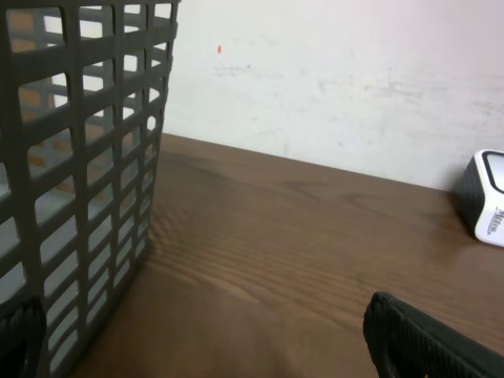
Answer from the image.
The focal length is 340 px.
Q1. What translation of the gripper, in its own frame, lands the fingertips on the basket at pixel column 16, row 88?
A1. Left by 2.4 in, up by 2.1 in, forward by 1.7 in.

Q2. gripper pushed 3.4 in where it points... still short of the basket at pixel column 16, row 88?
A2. No.

